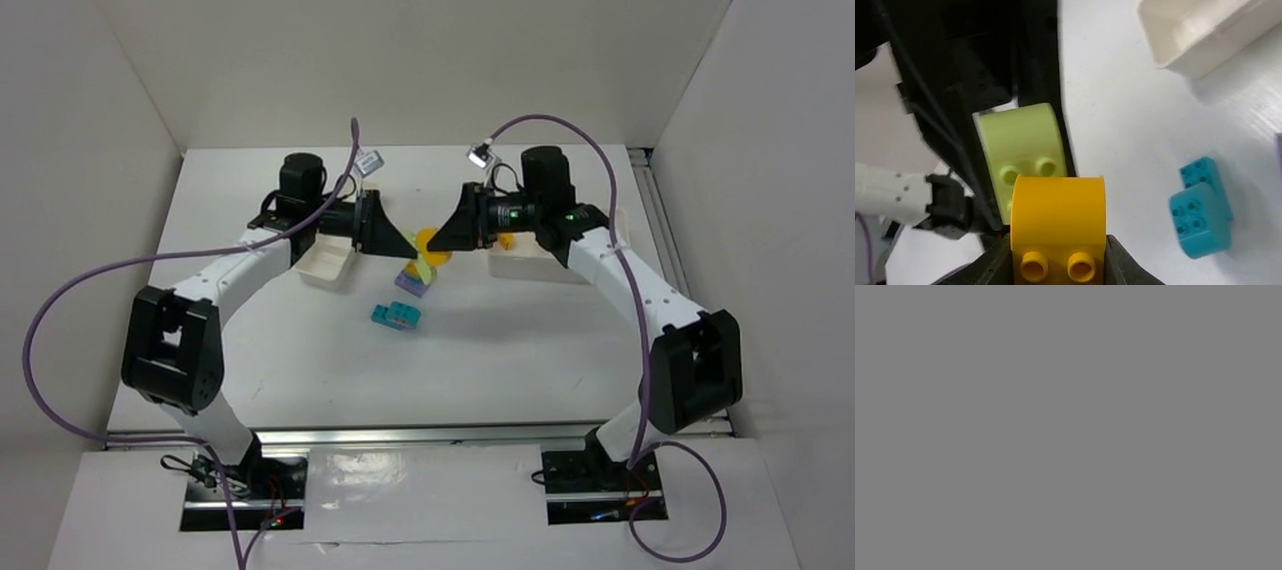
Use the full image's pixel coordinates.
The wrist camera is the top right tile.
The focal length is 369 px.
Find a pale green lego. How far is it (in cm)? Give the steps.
Pixel: (1021, 151)
Edge pixels: (990, 171), (1063, 151)
Span in the image = √((1063 − 990)² + (171 − 151)²) = 76 px
Physical span ≈ 3.4 cm
Depth = focal length × physical span ÷ span in the image = 369 × 3.4 ÷ 76 = 16.5 cm
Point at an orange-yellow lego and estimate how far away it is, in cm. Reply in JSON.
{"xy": [1058, 248], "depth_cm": 12.2}
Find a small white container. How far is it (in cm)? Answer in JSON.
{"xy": [1235, 14], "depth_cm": 31.3}
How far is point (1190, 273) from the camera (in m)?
0.37
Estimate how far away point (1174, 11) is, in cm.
41.3
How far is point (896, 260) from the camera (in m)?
1.02
